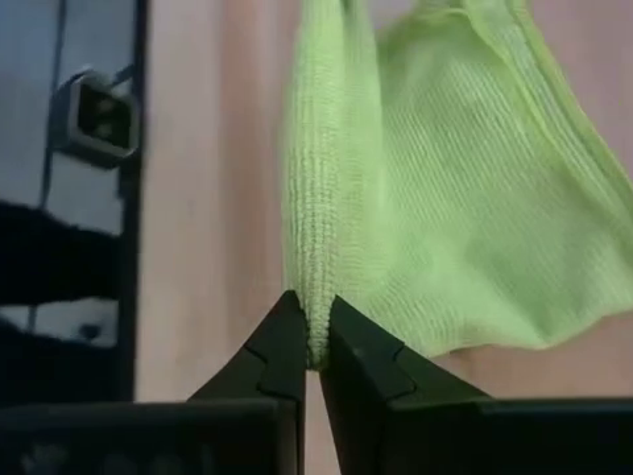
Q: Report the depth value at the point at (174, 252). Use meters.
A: 0.253m
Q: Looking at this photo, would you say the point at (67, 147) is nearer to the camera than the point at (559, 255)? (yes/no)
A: no
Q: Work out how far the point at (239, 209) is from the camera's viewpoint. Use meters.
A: 0.236m
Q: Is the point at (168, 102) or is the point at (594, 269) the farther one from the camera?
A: the point at (168, 102)
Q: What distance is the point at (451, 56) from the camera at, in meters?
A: 0.178m
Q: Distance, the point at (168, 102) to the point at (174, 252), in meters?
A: 0.107m
